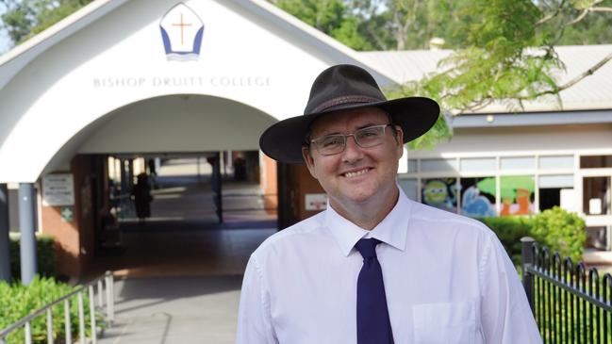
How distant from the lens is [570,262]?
593 centimetres

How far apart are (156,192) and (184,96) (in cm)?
2808

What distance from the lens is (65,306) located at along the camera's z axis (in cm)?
958

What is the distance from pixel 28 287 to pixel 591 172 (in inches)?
431

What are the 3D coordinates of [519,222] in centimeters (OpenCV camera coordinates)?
(386, 92, 1559)

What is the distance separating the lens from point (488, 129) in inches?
661

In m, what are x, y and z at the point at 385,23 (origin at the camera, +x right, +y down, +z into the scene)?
(5.32, -10.00, 57.72)

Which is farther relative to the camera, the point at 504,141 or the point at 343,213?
the point at 504,141

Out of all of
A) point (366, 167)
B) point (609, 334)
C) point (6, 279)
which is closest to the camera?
point (366, 167)

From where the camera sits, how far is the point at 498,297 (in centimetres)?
293

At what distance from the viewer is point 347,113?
3102mm

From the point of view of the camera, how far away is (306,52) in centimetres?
1230

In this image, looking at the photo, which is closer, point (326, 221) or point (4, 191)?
point (326, 221)

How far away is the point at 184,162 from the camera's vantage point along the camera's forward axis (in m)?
71.6

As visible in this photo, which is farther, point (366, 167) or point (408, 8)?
point (408, 8)

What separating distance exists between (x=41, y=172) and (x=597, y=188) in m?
11.0

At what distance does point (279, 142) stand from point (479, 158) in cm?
1388

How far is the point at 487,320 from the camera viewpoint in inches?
117

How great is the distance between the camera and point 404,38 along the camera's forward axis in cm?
5591

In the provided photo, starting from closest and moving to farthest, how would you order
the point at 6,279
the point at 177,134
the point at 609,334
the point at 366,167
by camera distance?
the point at 366,167 → the point at 609,334 → the point at 6,279 → the point at 177,134

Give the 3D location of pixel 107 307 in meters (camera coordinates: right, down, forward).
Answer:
(-2.98, 2.03, 12.88)

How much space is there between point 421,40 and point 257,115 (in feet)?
136

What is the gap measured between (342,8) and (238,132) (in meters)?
33.4
